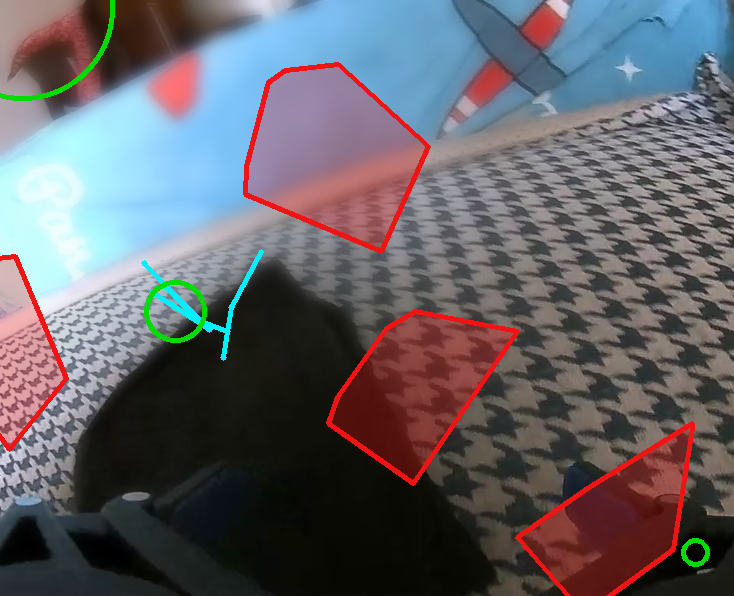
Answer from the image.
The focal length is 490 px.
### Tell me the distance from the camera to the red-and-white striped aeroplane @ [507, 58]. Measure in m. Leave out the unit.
0.393

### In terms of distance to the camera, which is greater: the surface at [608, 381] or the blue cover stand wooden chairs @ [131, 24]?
blue cover stand wooden chairs @ [131, 24]

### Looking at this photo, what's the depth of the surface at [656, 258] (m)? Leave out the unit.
0.246

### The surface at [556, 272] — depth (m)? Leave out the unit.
0.263

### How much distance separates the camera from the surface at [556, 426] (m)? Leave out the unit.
0.195

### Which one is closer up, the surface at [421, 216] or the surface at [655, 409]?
surface at [655, 409]

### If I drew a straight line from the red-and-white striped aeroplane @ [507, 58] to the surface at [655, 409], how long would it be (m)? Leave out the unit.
0.335

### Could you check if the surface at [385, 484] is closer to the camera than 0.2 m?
Yes.

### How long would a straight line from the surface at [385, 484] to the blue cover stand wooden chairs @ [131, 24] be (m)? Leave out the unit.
1.558

